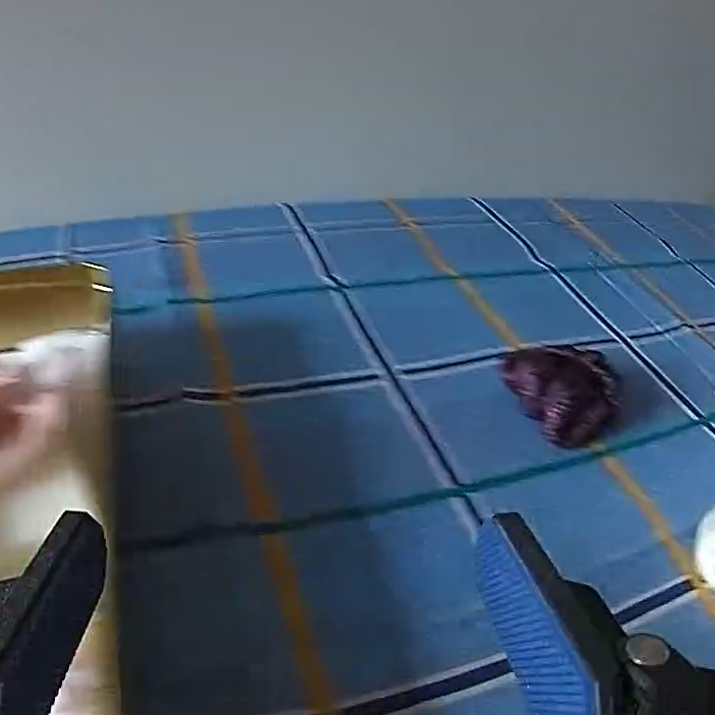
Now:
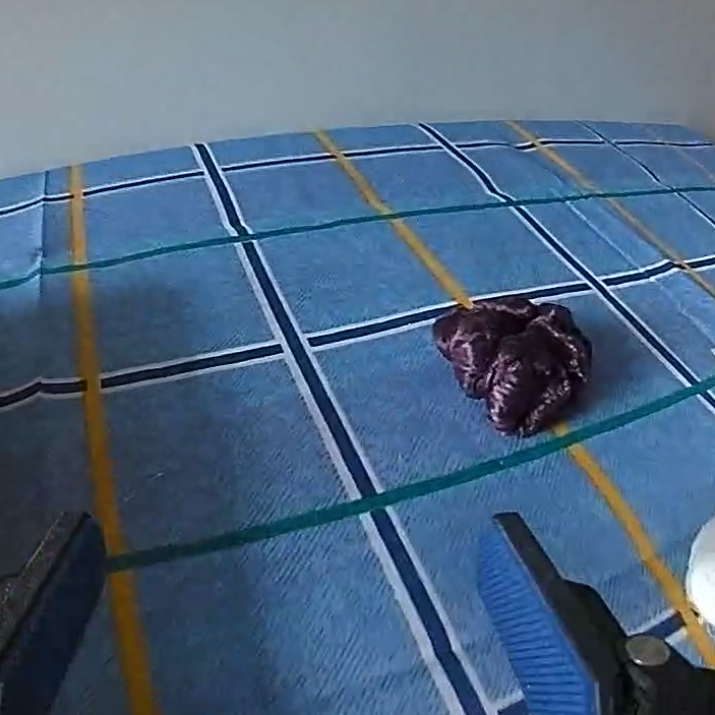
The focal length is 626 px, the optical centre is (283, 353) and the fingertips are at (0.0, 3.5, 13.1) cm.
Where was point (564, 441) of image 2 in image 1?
[601, 454]
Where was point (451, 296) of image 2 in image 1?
[509, 343]
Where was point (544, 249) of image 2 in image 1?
[580, 309]
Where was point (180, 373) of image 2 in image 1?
[301, 390]
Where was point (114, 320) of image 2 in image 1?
[239, 346]
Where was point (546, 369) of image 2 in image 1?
[588, 398]
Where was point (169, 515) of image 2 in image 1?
[306, 494]
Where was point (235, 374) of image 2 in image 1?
[345, 394]
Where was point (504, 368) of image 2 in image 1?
[555, 396]
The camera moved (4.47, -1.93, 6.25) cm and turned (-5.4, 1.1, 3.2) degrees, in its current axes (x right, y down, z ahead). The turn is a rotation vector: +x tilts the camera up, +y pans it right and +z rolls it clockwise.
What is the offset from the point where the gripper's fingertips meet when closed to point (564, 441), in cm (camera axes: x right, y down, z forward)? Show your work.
Same point in image 1: (601, 454)
Lens distortion: noticeable, but triangulation still works here
With the camera's turn undone = (601, 454) rotated by (5.4, -1.1, -3.2) degrees = (587, 376)
Parallax in y = 376 - 441 = -65 px
Pixels from centre = 376 - 353 = 23 px
Depth = (focal length × move down - pixels from centre × move ahead) / parallax = (626 × (-1.93) - 23 × 6.25) / (-65) = (-1208.18 - 143.75) / (-65) = -1351.93 / (-65) = 20.8 cm
Right of the camera ≈ 10.2 cm
Down from the camera ≈ 3.2 cm
From the fingertips = (right, down, depth) - fingertips = (10.2, 3.2, 20.8) - (0.0, 3.5, 13.1) = (10.2, -0.3, 7.7) cm
Between the fingers? no
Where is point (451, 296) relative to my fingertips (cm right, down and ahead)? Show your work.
Same point in image 1: (509, 343)
Lens distortion: too large to triangulate
Depth ≈ 28.4 cm
Right of the camera ≈ 7.8 cm
Down from the camera ≈ -2.7 cm
From the fingertips = (right, down, depth) - fingertips = (7.8, -2.7, 28.4) - (0.0, 3.5, 13.1) = (7.8, -6.2, 15.3) cm
Between the fingers? no
